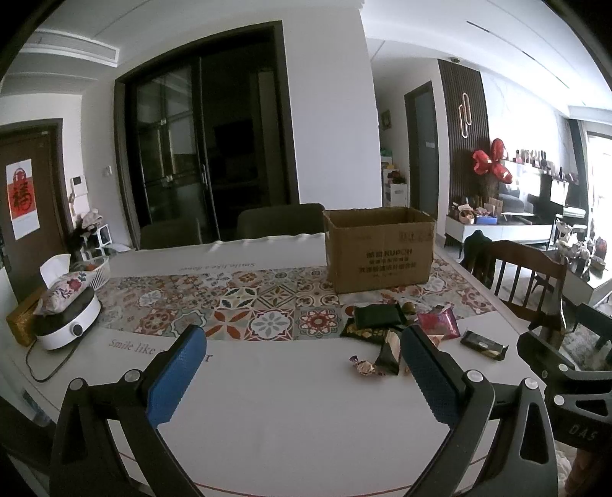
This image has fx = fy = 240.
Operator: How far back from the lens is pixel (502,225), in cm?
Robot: 197.3
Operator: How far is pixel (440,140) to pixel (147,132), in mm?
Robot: 3093
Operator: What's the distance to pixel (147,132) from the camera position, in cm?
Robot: 147.4
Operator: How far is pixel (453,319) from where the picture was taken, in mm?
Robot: 347
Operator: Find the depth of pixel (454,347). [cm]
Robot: 31.3
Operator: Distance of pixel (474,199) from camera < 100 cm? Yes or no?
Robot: No.
